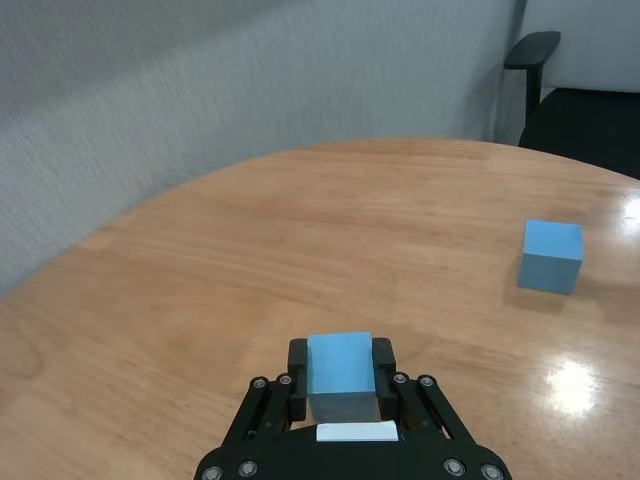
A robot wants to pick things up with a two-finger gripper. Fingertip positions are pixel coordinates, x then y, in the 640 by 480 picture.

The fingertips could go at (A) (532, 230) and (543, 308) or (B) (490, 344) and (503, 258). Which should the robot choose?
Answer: A

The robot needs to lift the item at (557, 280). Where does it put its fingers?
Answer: [[499, 259], [595, 273]]

